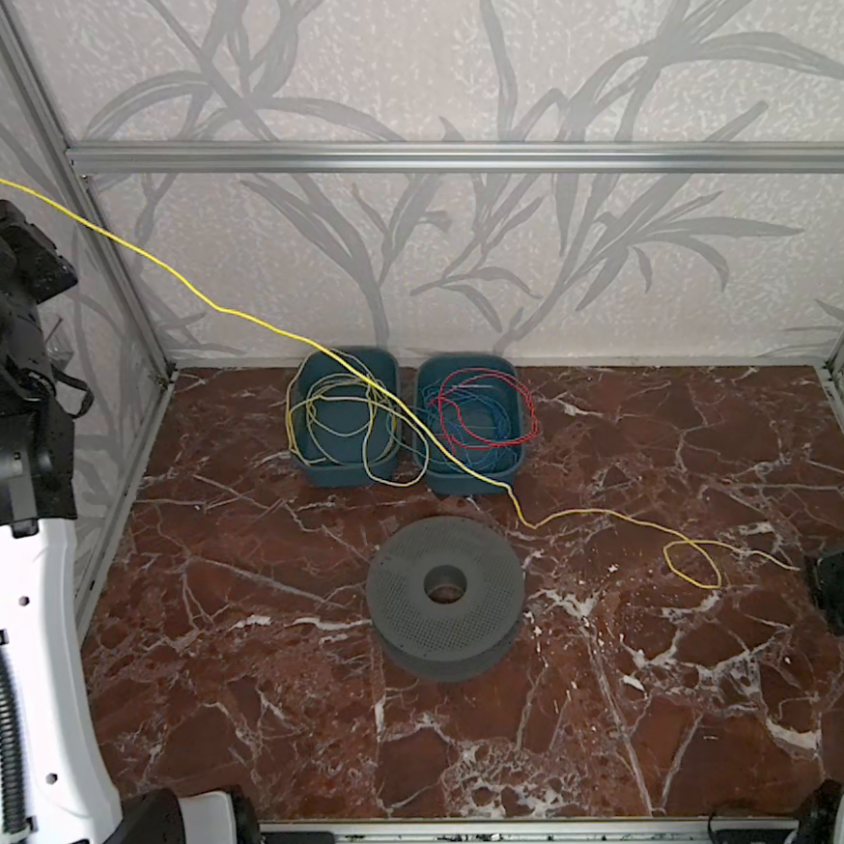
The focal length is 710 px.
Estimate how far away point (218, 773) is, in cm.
81.9
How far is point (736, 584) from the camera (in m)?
0.974
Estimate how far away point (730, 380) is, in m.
1.218
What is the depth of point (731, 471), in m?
1.098
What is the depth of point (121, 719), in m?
0.862
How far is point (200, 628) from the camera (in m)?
0.934
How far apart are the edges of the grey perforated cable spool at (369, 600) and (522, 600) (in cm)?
19.1
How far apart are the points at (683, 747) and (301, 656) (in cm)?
48.0
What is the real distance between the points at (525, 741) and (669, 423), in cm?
55.7
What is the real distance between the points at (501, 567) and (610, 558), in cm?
18.0
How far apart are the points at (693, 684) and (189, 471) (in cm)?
78.4
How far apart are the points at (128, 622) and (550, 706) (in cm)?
56.0
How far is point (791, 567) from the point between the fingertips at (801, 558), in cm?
2.2
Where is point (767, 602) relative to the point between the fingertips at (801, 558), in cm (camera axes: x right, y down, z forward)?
-1.9, 6.9, 5.7
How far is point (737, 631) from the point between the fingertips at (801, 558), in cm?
12.6
